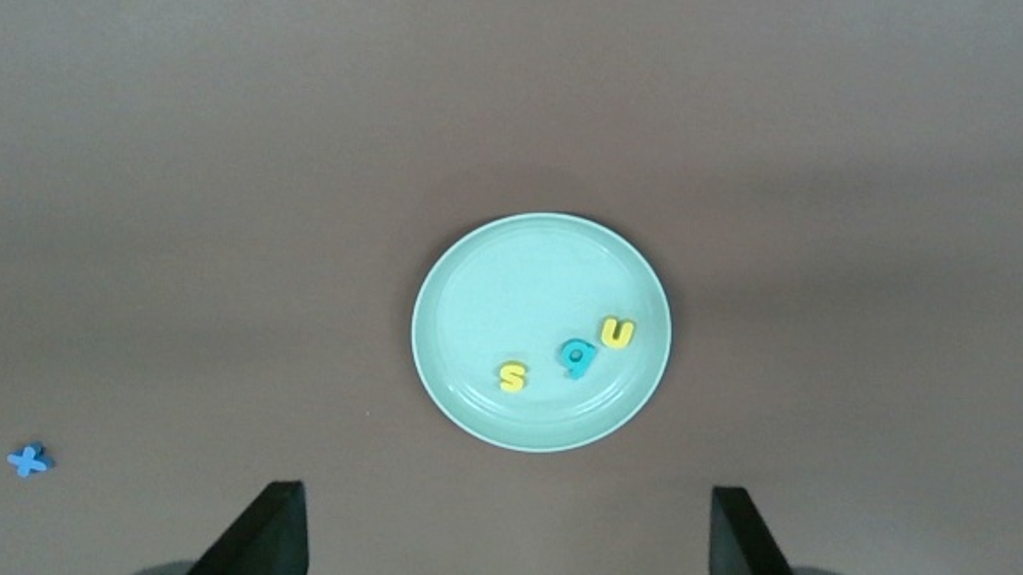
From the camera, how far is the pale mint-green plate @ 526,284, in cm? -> It's 53.4 cm away.
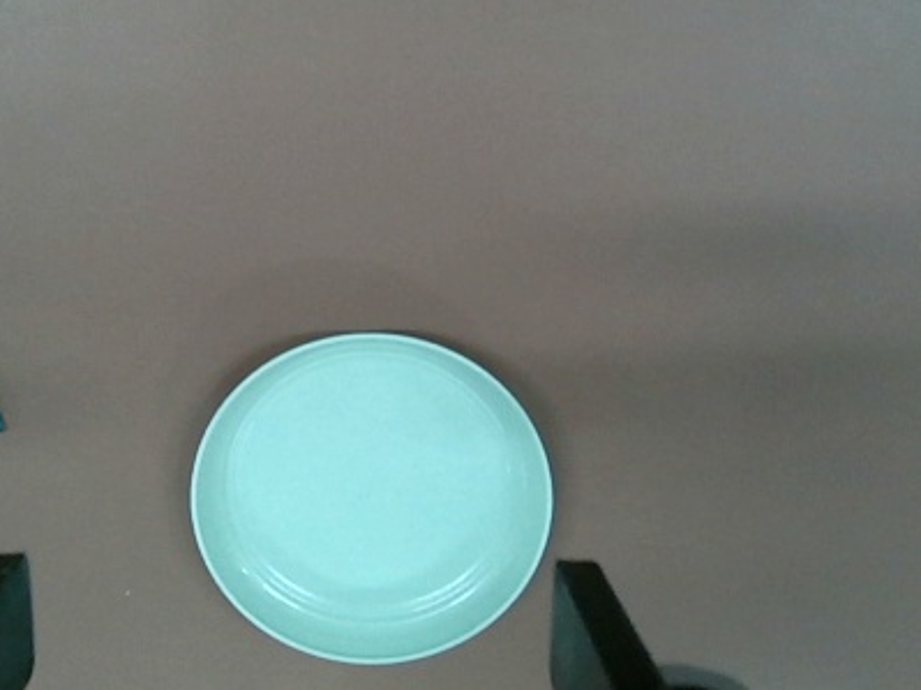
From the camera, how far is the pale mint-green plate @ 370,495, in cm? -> It's 50.9 cm away.
